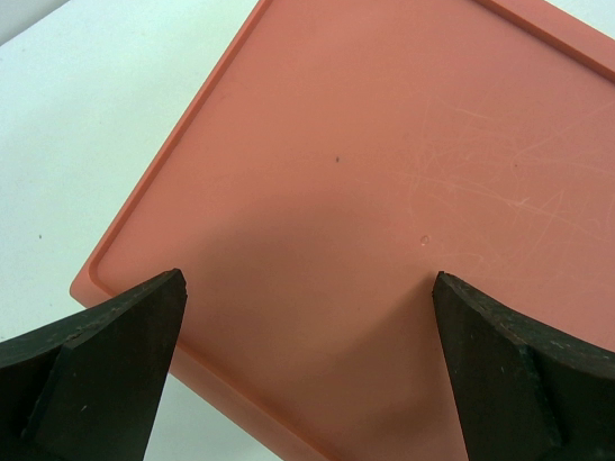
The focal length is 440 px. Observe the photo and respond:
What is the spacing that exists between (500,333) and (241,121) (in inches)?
4.57

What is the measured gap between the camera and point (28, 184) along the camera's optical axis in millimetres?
337

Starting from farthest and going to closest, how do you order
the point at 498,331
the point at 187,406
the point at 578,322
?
the point at 187,406, the point at 578,322, the point at 498,331

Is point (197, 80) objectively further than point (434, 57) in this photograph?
Yes

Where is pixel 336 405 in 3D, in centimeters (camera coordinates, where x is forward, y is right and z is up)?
(15.5, 1.0, -6.2)

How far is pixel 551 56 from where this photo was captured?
148mm

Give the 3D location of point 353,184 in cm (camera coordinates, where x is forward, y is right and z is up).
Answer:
(15.7, 1.7, 1.6)

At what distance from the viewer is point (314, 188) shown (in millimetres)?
159

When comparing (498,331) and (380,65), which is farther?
(380,65)

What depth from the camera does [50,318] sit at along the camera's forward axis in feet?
1.084

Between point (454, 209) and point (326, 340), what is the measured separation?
64mm

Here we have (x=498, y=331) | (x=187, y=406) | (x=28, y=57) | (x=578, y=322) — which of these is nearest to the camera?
(x=498, y=331)

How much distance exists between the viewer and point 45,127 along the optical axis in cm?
33.6

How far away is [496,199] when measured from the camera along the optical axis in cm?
15.0

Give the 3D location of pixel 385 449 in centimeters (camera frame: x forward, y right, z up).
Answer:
(15.2, 2.7, -7.6)

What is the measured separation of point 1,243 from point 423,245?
32.8cm

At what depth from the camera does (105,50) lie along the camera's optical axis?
1.086 ft

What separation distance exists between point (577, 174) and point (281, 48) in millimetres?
114

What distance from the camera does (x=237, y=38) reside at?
163 mm

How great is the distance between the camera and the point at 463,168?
15.2 centimetres

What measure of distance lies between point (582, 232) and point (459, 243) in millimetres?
41

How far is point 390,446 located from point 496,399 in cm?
7.0

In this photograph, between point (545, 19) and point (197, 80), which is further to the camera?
point (197, 80)
